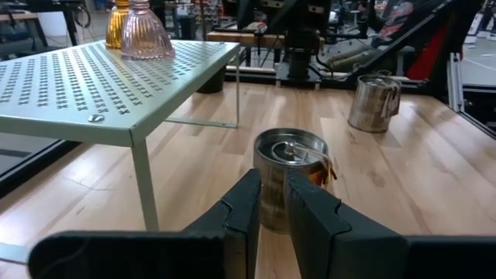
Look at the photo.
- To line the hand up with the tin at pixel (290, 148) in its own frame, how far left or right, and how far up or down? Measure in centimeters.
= 3.1 to the right and 4.0 down
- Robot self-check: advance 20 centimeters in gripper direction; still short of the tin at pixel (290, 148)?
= no
